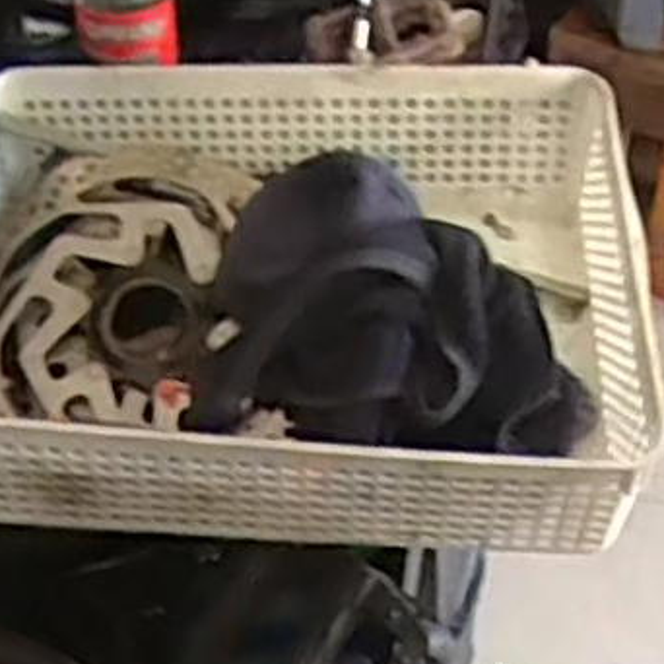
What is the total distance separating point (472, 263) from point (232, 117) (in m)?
0.18

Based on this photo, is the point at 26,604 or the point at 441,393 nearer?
the point at 441,393

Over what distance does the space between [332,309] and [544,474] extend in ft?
0.38

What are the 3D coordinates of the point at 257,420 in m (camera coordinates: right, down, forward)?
(-0.034, 0.040, 0.579)

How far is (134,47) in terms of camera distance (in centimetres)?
83.0

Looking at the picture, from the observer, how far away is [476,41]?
937mm

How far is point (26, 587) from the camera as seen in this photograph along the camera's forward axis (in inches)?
25.32

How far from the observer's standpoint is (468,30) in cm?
92.8

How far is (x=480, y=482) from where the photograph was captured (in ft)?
1.68

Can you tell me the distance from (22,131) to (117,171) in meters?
0.10

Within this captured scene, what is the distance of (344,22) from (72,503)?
1.522 feet

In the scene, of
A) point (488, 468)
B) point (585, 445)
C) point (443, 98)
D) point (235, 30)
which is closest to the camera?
point (488, 468)

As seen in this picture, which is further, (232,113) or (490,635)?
(490,635)

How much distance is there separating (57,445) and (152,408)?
6.9cm

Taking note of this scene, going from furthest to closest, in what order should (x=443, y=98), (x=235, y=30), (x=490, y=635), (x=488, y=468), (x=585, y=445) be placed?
(x=490, y=635) > (x=235, y=30) > (x=443, y=98) > (x=585, y=445) > (x=488, y=468)

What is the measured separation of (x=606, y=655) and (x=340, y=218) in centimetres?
106.1

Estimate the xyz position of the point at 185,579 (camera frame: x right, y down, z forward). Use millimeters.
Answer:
(-76, 128, 663)

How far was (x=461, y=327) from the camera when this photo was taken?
55.5 cm

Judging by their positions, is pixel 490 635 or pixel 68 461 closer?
pixel 68 461

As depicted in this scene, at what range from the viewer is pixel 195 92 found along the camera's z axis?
2.196ft

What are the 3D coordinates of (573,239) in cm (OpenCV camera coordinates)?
(13.0, -5.0, 69.0)

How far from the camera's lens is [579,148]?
674mm

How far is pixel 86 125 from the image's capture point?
2.253 feet
